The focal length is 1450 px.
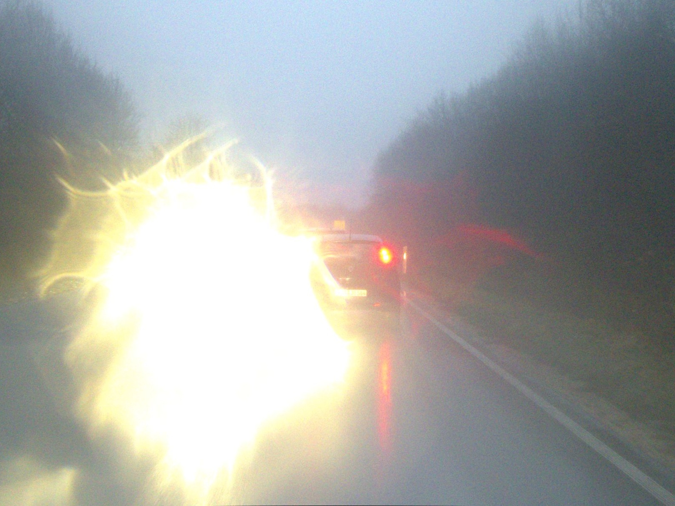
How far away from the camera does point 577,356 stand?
17487mm

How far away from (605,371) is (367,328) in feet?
25.5

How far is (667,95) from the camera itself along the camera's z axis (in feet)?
117

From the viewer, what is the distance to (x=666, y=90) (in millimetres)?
35948

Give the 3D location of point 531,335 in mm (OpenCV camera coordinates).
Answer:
(2864, 1214, 21327)

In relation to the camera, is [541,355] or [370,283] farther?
[370,283]

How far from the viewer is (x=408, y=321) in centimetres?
2275

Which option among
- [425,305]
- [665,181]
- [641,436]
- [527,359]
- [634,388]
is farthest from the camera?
[665,181]

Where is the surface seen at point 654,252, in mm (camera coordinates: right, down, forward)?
(7346, -11, 33567)

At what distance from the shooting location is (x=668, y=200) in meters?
35.1

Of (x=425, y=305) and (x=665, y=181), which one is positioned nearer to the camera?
(x=425, y=305)

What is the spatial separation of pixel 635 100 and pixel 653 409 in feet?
82.5

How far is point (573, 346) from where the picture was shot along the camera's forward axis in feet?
58.8

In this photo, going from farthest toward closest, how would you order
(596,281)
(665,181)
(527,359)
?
1. (596,281)
2. (665,181)
3. (527,359)

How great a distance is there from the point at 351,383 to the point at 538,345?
4648 millimetres

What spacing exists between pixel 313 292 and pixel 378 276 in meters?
1.08

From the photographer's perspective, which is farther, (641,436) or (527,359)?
(527,359)

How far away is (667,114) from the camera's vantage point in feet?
119

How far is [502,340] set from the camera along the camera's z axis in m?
20.9

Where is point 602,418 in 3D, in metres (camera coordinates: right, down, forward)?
(2.28, 1.42, 12.47)

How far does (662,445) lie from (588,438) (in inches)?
21.9

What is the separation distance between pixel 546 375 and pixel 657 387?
2567 millimetres

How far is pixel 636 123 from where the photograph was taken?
3467cm
